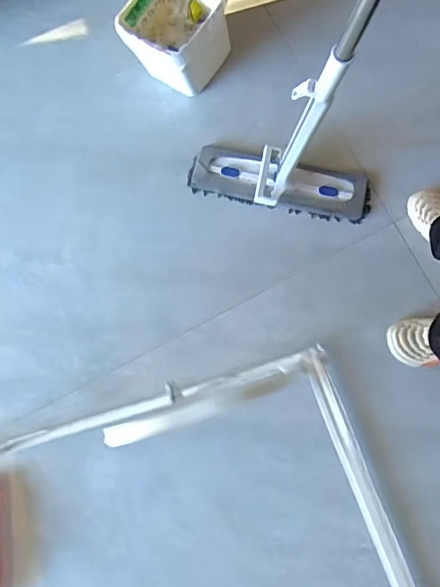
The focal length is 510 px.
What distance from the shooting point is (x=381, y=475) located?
1230 mm

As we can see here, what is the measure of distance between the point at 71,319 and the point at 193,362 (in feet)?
1.05

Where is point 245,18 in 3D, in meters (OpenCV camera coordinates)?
(0.070, -0.806, 1.353)

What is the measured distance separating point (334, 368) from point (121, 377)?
48.7cm

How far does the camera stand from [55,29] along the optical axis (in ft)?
4.77

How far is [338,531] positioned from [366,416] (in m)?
0.22

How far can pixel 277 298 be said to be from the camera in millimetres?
1270

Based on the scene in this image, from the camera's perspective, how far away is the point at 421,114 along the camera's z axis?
1252 millimetres

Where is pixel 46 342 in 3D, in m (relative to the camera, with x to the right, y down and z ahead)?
(-0.393, 0.085, 1.354)

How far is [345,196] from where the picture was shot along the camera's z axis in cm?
124.8

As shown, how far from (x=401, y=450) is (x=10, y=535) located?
33.14 inches

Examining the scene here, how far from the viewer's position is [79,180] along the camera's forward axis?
1354 mm

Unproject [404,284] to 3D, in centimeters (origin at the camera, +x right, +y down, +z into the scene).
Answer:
(45.1, -2.9, 122.6)

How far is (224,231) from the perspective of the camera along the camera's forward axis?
4.308ft

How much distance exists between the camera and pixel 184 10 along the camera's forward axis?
3.958 feet

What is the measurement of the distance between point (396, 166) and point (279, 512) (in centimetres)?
81.9

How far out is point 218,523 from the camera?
121.6 centimetres

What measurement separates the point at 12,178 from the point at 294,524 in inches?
41.28
